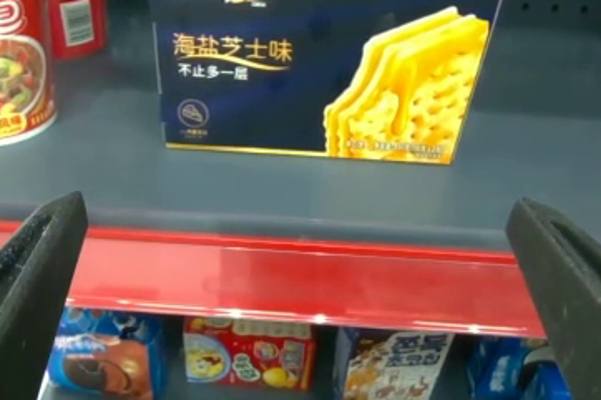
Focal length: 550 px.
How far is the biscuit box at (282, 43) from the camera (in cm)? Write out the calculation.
Physical span ≈ 15.0 cm
Edges: (155, 36), (481, 55)
Span in pixels = √((481 - 155)² + (55 - 36)²) = 327 px
Distance = focal length × physical span / span in pixels = 550 × 15.0 / 327 = 25.2 cm
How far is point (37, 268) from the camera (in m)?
0.10
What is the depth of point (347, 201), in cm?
25.2
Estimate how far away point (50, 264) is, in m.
0.10
